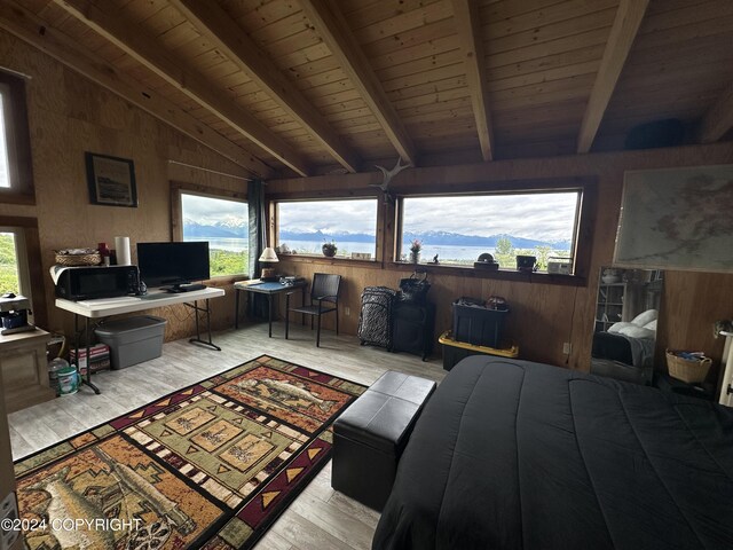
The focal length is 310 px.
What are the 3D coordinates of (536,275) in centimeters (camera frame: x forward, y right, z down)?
(319, 176, 1)

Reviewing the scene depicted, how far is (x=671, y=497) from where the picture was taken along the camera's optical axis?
3.15 ft

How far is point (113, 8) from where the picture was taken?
7.65ft

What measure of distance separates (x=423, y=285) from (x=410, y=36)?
7.51 ft

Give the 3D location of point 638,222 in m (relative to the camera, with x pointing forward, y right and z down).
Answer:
(2.76, 2.43, -0.47)

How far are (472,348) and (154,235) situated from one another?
375 centimetres

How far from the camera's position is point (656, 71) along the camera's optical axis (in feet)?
7.33

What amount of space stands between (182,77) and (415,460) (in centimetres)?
349

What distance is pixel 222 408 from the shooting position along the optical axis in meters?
2.39

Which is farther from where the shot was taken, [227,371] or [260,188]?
[260,188]

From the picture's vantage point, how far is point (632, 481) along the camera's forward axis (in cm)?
102

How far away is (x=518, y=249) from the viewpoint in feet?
11.1

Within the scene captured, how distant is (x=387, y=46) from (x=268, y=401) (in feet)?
9.75

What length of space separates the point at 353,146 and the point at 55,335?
11.7 feet

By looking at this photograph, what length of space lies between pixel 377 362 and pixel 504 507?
2.52 metres

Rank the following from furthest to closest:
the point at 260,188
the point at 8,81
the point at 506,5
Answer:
the point at 260,188
the point at 8,81
the point at 506,5

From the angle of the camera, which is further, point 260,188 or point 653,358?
point 260,188

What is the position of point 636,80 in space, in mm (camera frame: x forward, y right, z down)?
(2332, 2037, -1466)

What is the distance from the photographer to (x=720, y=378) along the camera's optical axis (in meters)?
2.55

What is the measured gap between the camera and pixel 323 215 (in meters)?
4.55

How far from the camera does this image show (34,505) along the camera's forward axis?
1.52 meters

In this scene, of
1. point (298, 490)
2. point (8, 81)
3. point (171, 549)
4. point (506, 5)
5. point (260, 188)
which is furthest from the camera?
point (260, 188)
